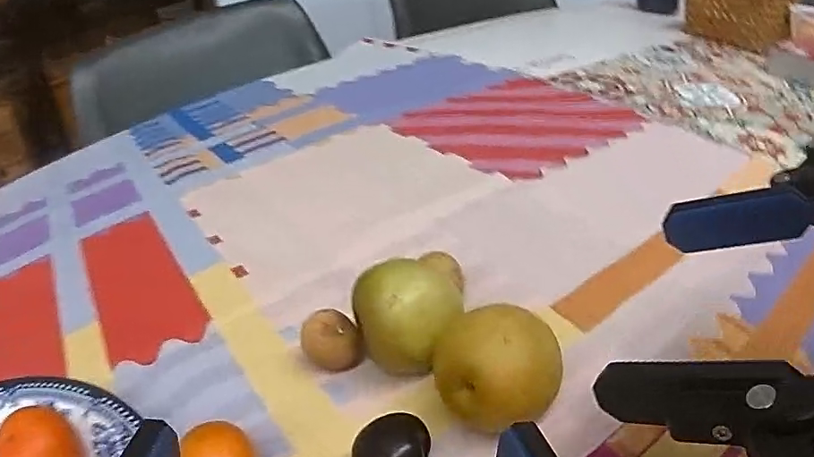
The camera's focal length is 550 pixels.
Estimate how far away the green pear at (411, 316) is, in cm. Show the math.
True size ~ 4.8 cm
Opposite edges: (403, 257), (419, 375)
Size in pixels = sqrt((419 - 403)**2 + (375 - 257)**2) = 119 px
Distance = focal length * true size / size in pixels = 550 * 4.8 / 119 = 22.2 cm
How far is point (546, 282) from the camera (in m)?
0.270
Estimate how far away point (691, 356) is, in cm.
21.1
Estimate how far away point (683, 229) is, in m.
0.161
